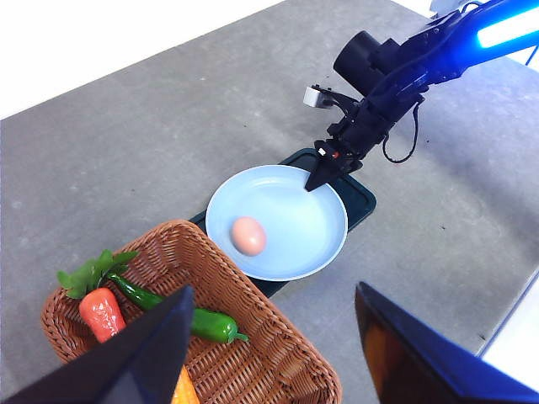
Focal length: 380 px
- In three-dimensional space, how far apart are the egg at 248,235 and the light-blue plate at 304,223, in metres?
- about 0.095 metres
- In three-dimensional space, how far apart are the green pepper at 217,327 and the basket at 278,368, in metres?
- about 0.084 metres
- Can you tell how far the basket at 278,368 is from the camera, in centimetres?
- about 43.8 centimetres
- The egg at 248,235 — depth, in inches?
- about 21.1 inches
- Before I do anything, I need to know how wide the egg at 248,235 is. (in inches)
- about 1.9 inches
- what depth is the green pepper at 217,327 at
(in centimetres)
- about 43.2 centimetres
